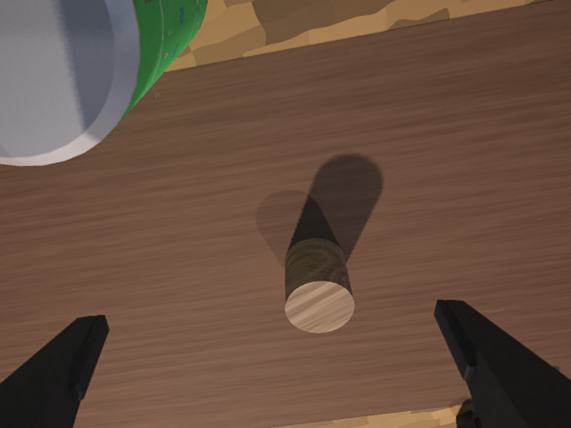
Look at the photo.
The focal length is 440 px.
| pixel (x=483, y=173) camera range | 246 millimeters |
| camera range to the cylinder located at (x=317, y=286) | 235 millimeters |
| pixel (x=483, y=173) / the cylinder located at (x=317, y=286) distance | 111 millimeters |
